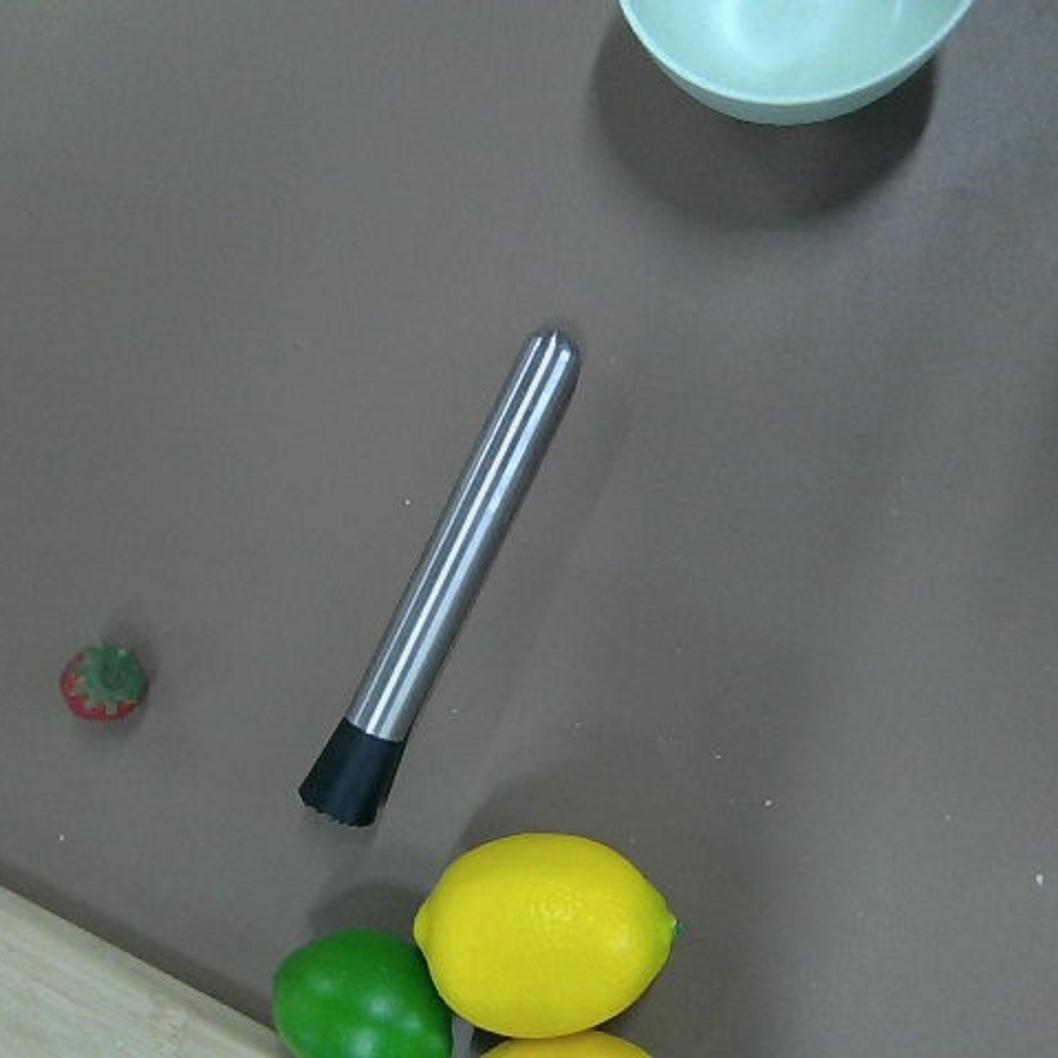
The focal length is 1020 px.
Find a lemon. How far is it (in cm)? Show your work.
Pixel: (541, 931)
Opposite edges: (436, 986), (647, 880)
Size in the image = √((647 - 436)² + (986 - 880)²) = 236 px
Physical size ≈ 8.0 cm
Distance from the camera = focal length × physical size / size in the image = 1020 × 8.0 / 236 = 34.6 cm
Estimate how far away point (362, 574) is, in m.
0.422
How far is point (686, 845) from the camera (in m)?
0.386
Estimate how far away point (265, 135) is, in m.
0.451
